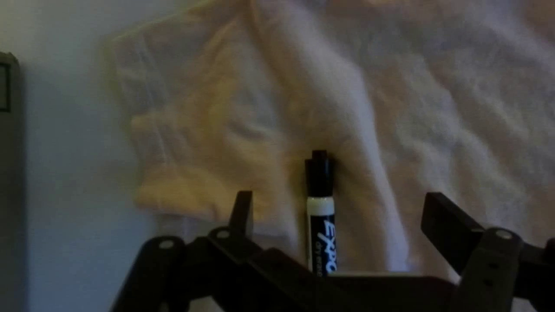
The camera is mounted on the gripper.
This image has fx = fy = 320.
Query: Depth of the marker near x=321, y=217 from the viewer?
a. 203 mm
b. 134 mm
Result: a. 203 mm
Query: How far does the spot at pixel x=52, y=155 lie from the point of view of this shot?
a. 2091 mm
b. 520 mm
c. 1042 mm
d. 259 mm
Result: d. 259 mm
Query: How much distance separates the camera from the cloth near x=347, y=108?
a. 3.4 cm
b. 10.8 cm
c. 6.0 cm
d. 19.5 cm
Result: d. 19.5 cm
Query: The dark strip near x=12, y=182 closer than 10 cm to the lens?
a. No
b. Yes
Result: a. No
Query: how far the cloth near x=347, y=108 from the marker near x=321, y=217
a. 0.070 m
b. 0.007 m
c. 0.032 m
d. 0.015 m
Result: a. 0.070 m
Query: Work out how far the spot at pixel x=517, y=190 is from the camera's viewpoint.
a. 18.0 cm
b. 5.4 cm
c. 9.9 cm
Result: a. 18.0 cm
